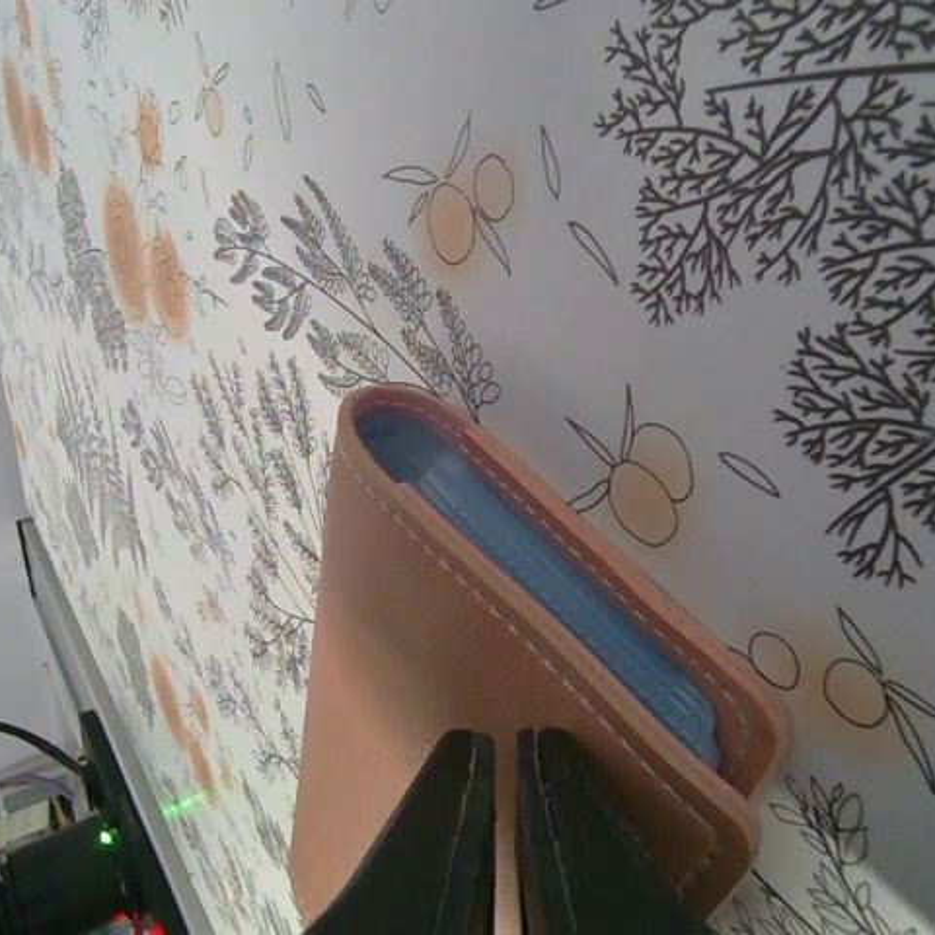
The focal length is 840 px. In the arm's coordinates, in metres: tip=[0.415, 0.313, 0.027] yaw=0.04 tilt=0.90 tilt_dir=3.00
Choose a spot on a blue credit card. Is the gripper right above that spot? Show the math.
Blue credit card: pixel (421, 462)
Where the gripper would land: (633, 715)
Gap right in the image ≈ -0.031 m
Gap up in the image ≈ 0.028 m
Image right, in the arm's axes = (cos(yaw), sin(yaw)) = (cos(0.04), sin(0.04)) = (0.999, 0.040)
Image up, in the arm's axes = (-sin(yaw), cos(yaw)) = (-0.040, 0.999)
Move = gap right × image right + gap up × image up = -0.031 × (0.999, 0.040) + 0.028 × (-0.040, 0.999) = (-0.032, 0.027) m
Goal = tip + move = (0.415, 0.313) + (-0.032, 0.027) = (0.383, 0.340) m
Distance to move = √((-0.032)² + 0.027²) = 0.042 m
Lined up (within 0.02 m)? 0.042 ≥ 0.02, so no
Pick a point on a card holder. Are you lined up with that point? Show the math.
Card holder: pixel (495, 628)
Where the gripper would land: (633, 715)
Gap right in the image ≈ -0.006 m
Gap up in the image ≈ 0.014 m
Image right, in the arm's axes = (cos(yaw), sin(yaw)) = (cos(0.04), sin(0.04)) = (0.999, 0.040)
Image up, in the arm's axes = (-sin(yaw), cos(yaw)) = (-0.040, 0.999)
Move = gap right × image right + gap up × image up = -0.006 × (0.999, 0.040) + 0.014 × (-0.040, 0.999) = (-0.007, 0.014) m
Goal = tip + move = (0.415, 0.313) + (-0.007, 0.014) = (0.408, 0.327) m
Distance to move = √((-0.007)² + 0.014²) = 0.016 m
Lined up (within 0.02 m)? 0.016 < 0.02, so yes
